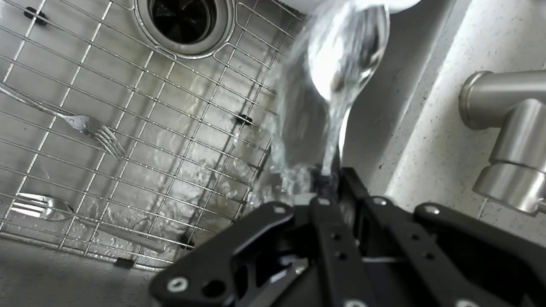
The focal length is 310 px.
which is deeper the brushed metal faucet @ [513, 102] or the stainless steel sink stainless steel sink
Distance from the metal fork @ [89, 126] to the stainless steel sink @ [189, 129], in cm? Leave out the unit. 11.6
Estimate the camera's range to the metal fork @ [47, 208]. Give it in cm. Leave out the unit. 36.6
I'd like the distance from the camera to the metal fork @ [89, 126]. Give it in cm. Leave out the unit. 36.9
